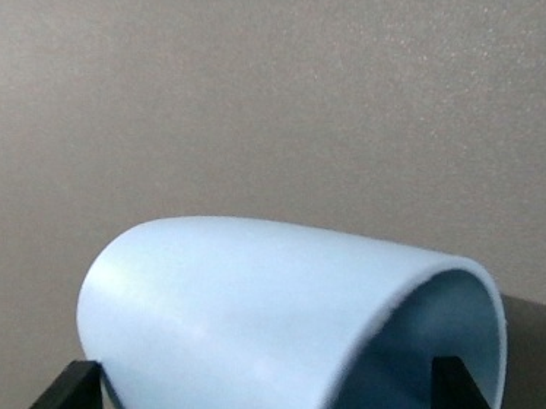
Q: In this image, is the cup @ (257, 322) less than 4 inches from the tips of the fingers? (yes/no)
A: Yes.
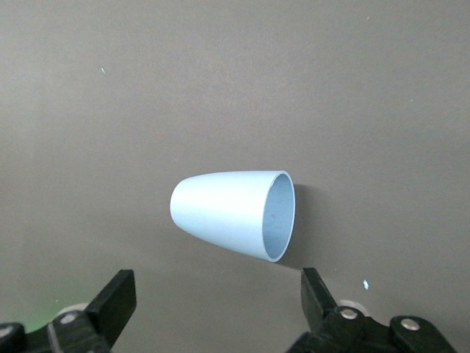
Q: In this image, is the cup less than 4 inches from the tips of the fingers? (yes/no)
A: Yes.
